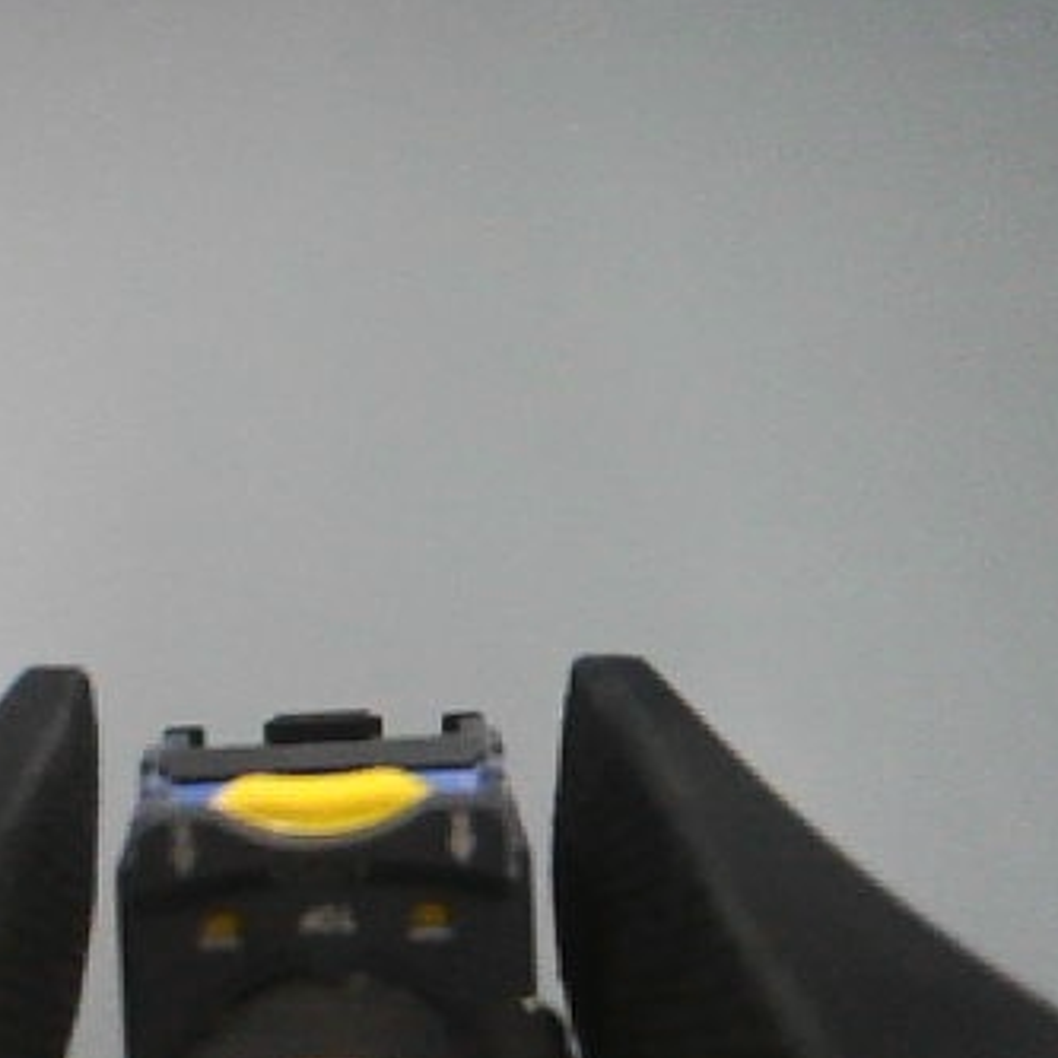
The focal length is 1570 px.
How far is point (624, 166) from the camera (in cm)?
215.8
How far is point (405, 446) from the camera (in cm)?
173.3
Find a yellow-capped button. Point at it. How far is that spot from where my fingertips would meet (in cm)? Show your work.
Where the fingertips would meet: pixel (338, 769), depth ~ 12.0 cm
Yellow-capped button: pixel (363, 795), depth ~ 11.7 cm
Ahead = object depth - fingertip depth = 11.7 - 12.0 = -0.3 cm
Right of the fingertips ~ 0.2 cm
Down from the fingertips ~ 0.1 cm
Straight-line distance = sqrt(ahead**2 + right**2 + down**2) = sqrt((-0.3)**2 + 0.2**2 + 0.1**2) = 0.4 cm
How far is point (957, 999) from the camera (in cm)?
7.6
